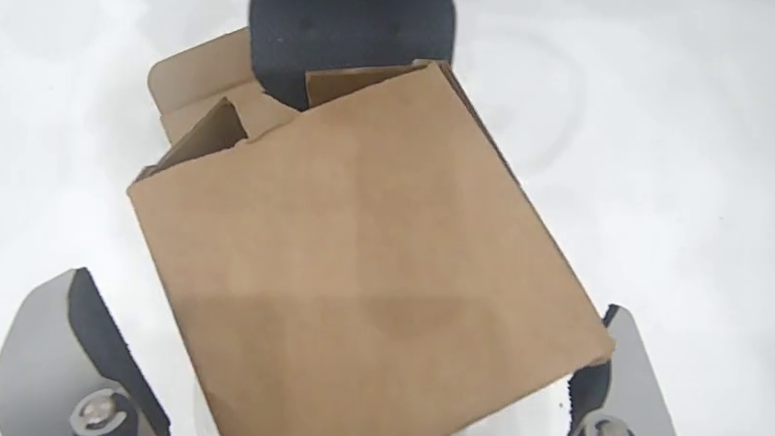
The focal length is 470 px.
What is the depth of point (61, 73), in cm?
21.2
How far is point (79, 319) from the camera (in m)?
0.088
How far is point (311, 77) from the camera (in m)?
0.128
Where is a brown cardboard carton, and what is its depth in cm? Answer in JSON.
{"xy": [365, 283], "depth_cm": 10.0}
